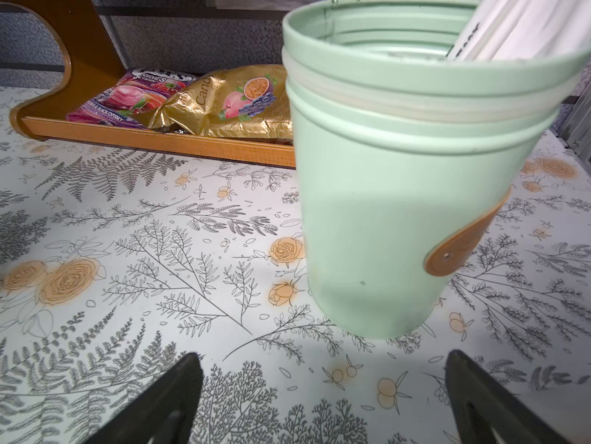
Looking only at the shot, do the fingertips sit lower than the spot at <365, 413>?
no

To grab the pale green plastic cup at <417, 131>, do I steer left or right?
right

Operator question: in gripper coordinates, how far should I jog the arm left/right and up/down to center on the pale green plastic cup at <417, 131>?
right 1.1 inches, up 3.1 inches

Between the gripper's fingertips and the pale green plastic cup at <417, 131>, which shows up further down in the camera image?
the gripper's fingertips

